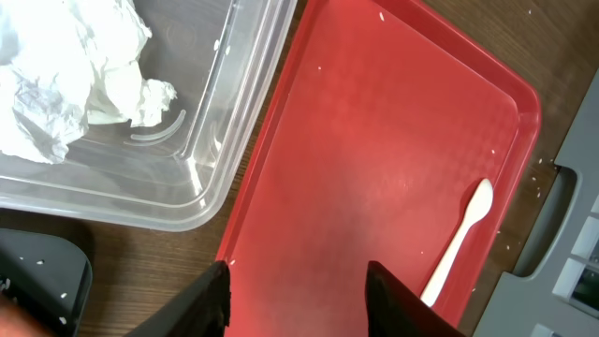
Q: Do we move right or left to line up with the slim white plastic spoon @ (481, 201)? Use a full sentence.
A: In the photo, the slim white plastic spoon @ (481, 201) is found to the right of the gripper.
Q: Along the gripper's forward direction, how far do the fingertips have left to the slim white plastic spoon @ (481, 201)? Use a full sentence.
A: Counting only the direction the gripper points, the slim white plastic spoon @ (481, 201) is ahead of the jaw tips by 21.7 centimeters.
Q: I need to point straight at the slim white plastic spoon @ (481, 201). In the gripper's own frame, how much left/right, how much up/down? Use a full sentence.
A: The alignment correction needed for the slim white plastic spoon @ (481, 201) in the gripper frame is 20.4 centimeters right and 10.9 centimeters down.
